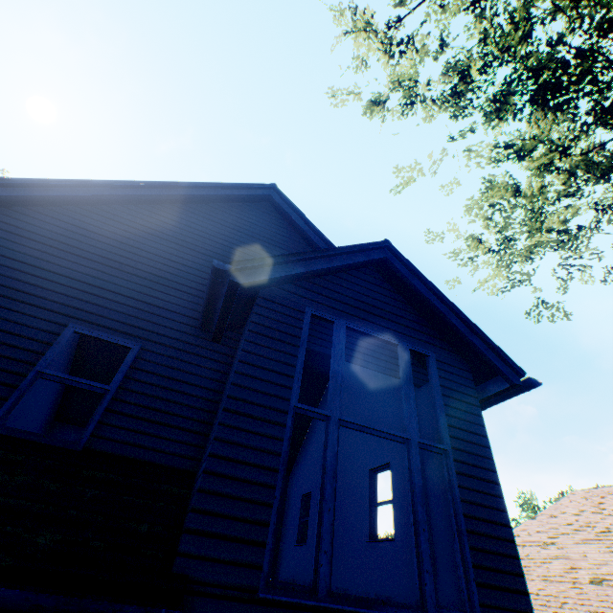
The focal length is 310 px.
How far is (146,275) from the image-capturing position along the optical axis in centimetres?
561

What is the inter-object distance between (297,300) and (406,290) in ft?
7.81

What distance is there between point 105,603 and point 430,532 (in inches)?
218

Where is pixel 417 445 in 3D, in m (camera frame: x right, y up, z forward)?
(1.55, -1.95, 4.29)

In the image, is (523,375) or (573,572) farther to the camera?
(573,572)

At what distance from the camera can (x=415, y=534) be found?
362cm

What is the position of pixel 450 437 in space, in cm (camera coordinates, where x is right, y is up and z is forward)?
(217, -196, 461)

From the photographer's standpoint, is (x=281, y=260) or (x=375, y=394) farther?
(x=375, y=394)

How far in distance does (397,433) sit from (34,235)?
671 centimetres

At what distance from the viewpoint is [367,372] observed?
1025cm

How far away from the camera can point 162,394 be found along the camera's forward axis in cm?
453

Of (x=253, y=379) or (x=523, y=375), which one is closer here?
(x=253, y=379)

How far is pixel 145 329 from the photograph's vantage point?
5008 millimetres

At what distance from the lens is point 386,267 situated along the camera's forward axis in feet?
20.4

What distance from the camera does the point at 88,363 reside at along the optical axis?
38.5 ft

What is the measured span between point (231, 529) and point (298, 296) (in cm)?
323

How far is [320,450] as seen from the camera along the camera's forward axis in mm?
11656

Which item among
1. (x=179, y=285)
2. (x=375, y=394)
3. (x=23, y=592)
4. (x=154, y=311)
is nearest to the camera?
(x=23, y=592)

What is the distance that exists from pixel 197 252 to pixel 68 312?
250cm

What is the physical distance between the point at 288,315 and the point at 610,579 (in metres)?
11.9

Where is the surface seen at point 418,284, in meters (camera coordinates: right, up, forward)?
(2.09, 0.40, 5.74)

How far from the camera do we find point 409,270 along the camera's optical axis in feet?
19.3

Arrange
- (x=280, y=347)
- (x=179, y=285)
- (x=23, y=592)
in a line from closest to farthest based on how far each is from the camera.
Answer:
1. (x=23, y=592)
2. (x=280, y=347)
3. (x=179, y=285)
